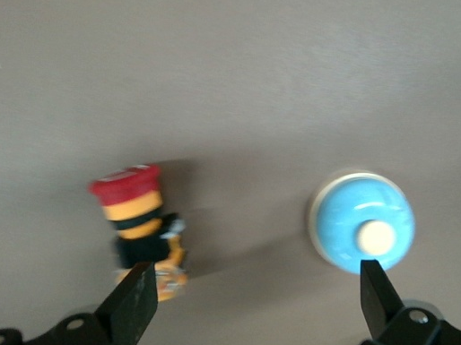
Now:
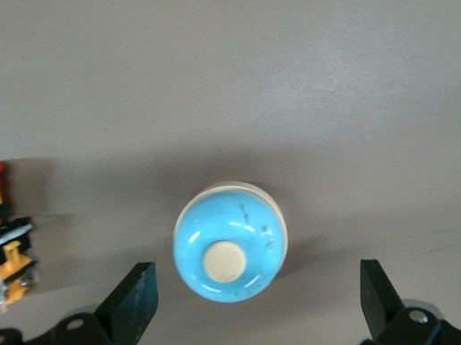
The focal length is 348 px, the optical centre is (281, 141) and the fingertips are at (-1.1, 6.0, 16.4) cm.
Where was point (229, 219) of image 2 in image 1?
[373, 202]
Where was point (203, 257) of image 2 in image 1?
[356, 235]
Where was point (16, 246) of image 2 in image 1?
[178, 239]
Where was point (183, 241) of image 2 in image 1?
[334, 224]
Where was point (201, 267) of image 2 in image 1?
[355, 244]
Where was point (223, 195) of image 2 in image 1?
[360, 182]
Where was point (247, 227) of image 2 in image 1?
[389, 207]
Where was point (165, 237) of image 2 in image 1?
[296, 224]
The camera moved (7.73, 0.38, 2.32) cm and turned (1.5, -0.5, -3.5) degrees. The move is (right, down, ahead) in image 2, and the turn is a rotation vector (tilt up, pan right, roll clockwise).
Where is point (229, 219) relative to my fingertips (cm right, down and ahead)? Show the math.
Match in image 1: (373, 202)
Lens distortion: small
With the camera's turn undone = (373, 202) rotated by (-1.5, 0.5, 3.5) degrees = (373, 217)
Disparity in x = 373 - 229 = 144 px
Pixels from centre = 373 - 281 = 92 px
Depth = (focal length * move right - pixels from centre * move ahead) / disparity = (348 * 7.73 - 92 * 2.32) / 144 = (2690.04 - 213.44) / 144 = 2476.6 / 144 = 17.2 cm
Right of the camera = (x - centre x) * depth / focal length = (229 - 281) * 17.2 / 348 = -2.6 cm
Down from the camera = (y - centre y) * depth / focal length = (219 - 141) * 17.2 / 348 = 3.9 cm
Offset = (right, down, depth) - fingertips = (-2.6, 3.9, 17.2) - (-1.1, 6.0, 16.4) = (-1.5, -2.1, 0.8) cm
If I closed now, would that point be between the fingertips? no
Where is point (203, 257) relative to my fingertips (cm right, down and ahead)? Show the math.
Match in image 1: (356, 235)
Lens distortion: small
With the camera's turn undone = (356, 235) rotated by (-1.5, 0.5, 3.5) degrees = (354, 250)
Disparity in x = 354 - 203 = 151 px
Pixels from centre = 354 - 281 = 73 px
Depth = (focal length * move right - pixels from centre * move ahead) / disparity = (348 * 7.73 - 73 * 2.32) / 151 = (2690.04 - 169.36) / 151 = 2520.68 / 151 = 16.7 cm
Right of the camera = (x - centre x) * depth / focal length = (203 - 281) * 16.7 / 348 = -3.7 cm
Down from the camera = (y - centre y) * depth / focal length = (257 - 141) * 16.7 / 348 = 5.6 cm
Offset = (right, down, depth) - fingertips = (-3.7, 5.6, 16.7) - (-1.1, 6.0, 16.4) = (-2.6, -0.4, 0.3) cm
If I closed now, would that point be between the fingertips? maybe
